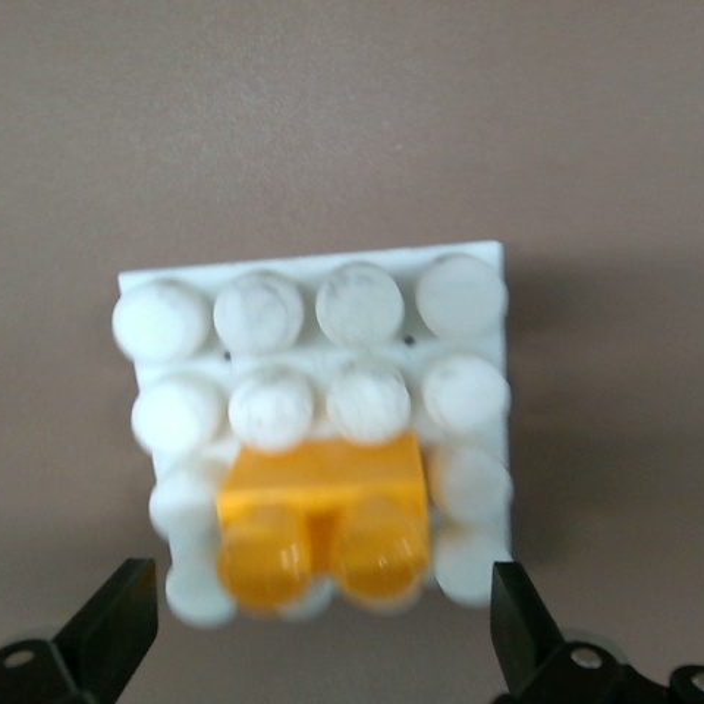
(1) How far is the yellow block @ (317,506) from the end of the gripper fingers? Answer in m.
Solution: My estimate: 0.019 metres.
